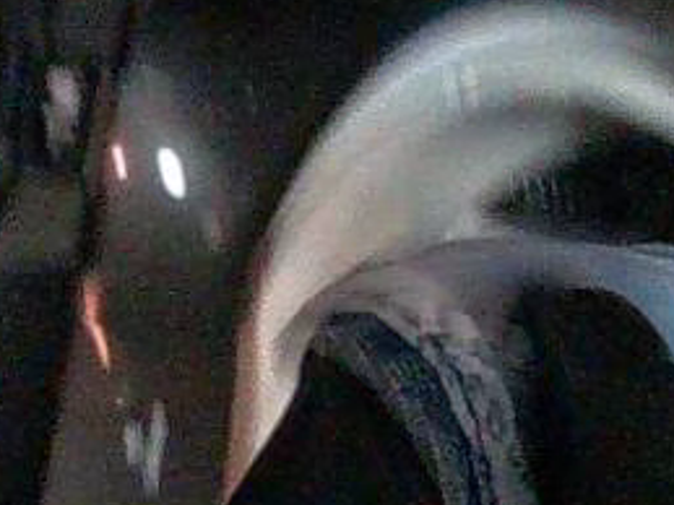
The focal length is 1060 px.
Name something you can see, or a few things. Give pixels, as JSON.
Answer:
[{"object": "washer drum", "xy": [586, 74]}]

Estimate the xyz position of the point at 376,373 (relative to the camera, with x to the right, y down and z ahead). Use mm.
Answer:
(3, 9, 75)

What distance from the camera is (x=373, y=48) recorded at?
432 millimetres

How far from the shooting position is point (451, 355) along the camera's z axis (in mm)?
78

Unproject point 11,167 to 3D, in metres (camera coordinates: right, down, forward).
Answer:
(-0.129, -0.033, 0.424)

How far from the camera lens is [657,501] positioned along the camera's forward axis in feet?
0.212

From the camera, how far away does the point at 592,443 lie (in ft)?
0.222

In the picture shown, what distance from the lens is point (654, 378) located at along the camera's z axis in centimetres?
7.4

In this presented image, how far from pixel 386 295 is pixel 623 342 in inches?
0.75

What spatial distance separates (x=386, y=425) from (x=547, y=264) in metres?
0.030

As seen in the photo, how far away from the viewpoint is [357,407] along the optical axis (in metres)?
0.073

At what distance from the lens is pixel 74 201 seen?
1.448 ft

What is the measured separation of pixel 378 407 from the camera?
0.073 m
